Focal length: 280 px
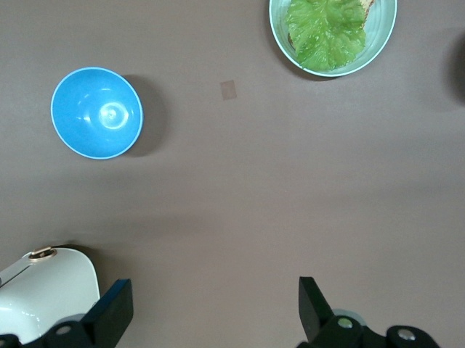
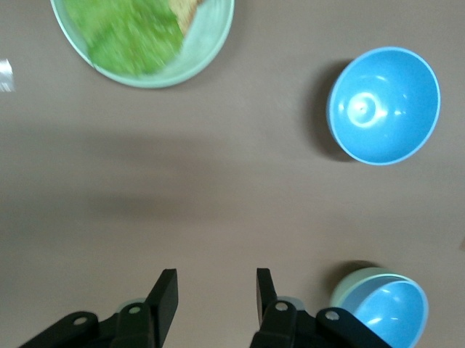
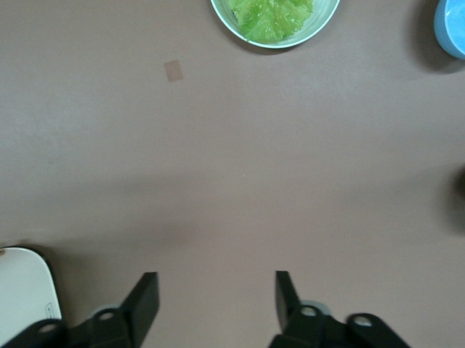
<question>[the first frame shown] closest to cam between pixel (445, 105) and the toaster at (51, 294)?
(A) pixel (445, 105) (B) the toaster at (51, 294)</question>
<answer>B</answer>
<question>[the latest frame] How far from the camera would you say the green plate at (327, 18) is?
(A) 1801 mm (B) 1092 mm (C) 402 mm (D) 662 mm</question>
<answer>C</answer>
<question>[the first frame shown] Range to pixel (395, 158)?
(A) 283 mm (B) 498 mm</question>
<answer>B</answer>
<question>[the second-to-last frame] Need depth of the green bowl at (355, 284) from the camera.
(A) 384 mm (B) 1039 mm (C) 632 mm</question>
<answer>A</answer>
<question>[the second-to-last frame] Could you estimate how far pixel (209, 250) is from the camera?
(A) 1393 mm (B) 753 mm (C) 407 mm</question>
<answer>C</answer>
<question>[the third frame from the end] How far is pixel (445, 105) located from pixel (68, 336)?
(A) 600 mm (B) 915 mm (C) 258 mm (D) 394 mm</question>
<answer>A</answer>
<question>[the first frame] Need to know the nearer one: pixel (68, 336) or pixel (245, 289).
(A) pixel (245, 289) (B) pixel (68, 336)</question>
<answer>B</answer>
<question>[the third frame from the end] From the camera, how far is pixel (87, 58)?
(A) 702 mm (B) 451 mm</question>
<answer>B</answer>
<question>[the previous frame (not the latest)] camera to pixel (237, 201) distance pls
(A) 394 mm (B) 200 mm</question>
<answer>A</answer>
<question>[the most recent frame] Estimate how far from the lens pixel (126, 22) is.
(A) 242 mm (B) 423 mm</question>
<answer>B</answer>
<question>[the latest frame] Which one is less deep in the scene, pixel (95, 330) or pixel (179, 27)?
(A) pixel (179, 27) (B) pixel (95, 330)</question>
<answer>B</answer>
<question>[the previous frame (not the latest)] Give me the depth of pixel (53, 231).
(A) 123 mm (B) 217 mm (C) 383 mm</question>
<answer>C</answer>
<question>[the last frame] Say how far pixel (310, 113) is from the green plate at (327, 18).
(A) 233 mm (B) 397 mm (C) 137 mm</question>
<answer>C</answer>
